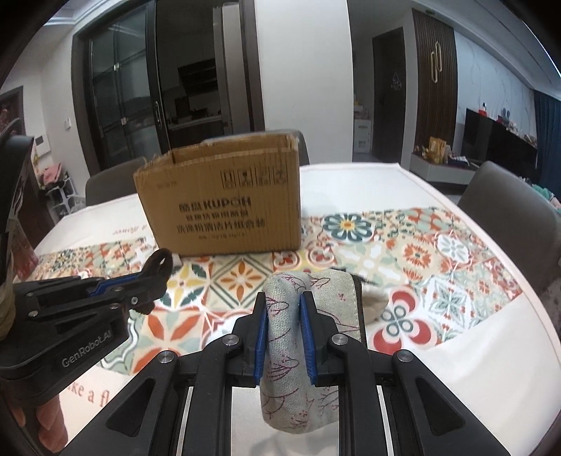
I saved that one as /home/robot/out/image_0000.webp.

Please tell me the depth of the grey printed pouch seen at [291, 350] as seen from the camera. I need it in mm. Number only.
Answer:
91
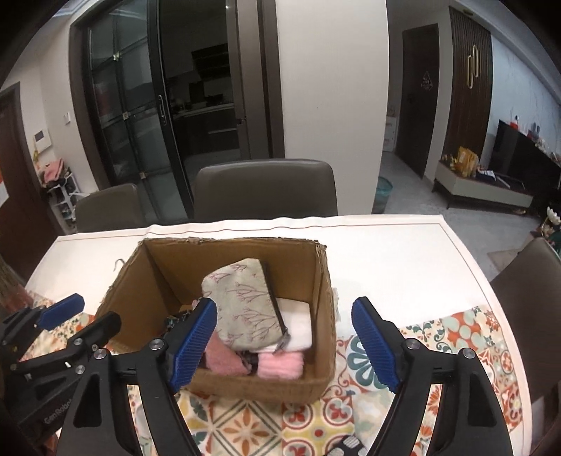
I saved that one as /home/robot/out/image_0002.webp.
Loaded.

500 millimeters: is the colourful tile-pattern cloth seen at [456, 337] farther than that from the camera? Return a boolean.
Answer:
False
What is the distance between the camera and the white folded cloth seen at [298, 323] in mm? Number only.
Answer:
251
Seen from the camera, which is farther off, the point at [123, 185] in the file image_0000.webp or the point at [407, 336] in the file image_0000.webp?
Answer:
point at [123, 185] in the file image_0000.webp
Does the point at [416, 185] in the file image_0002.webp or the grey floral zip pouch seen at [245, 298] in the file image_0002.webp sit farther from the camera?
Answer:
point at [416, 185] in the file image_0002.webp
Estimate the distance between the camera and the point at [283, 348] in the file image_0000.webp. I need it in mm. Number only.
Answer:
90
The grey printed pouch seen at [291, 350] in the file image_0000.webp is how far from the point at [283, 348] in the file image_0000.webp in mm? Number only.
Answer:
4
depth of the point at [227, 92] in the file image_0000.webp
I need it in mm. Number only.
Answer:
1284
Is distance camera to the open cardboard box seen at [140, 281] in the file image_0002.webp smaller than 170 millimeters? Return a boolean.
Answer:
False
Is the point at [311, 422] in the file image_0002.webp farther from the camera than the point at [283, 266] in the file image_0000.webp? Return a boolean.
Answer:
False
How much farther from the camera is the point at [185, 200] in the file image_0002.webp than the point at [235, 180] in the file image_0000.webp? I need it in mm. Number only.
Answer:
1272
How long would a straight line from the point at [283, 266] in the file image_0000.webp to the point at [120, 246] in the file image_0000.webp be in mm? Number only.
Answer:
368
